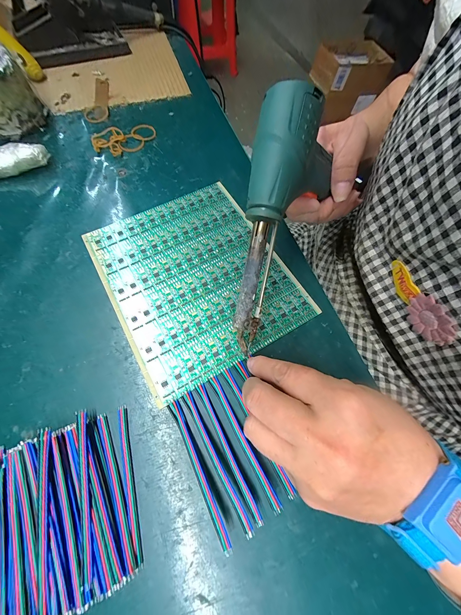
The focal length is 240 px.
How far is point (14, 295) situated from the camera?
8.68 inches

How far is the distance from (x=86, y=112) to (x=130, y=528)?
468 millimetres

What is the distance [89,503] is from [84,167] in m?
0.339

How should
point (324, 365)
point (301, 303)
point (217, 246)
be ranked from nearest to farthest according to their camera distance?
point (324, 365) < point (301, 303) < point (217, 246)

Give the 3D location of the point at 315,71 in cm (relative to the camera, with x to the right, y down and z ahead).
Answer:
(53.5, -147.7, 148.4)

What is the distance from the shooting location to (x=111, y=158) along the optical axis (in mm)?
295

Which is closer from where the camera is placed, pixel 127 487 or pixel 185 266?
pixel 127 487

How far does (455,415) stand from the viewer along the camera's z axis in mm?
184

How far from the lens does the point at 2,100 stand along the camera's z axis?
26.8 cm

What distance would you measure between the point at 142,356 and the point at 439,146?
10.25 inches

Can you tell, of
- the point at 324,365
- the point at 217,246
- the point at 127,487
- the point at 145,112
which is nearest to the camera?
the point at 127,487

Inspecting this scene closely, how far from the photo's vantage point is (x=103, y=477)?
0.164 meters

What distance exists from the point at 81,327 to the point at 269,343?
169 mm

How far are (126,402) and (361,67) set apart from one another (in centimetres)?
221.9

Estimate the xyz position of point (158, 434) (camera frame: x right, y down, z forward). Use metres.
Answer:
(-0.055, 0.097, 0.181)

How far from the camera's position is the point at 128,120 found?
326 millimetres

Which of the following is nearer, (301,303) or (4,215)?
(301,303)

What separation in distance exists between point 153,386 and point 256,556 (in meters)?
0.133

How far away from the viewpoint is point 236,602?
14.7cm

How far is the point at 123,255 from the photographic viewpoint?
239mm

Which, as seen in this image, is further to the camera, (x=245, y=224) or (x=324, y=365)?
(x=245, y=224)

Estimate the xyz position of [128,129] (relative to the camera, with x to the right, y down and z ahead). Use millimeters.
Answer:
(-138, -240, 320)

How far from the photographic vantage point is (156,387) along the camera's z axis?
192 mm
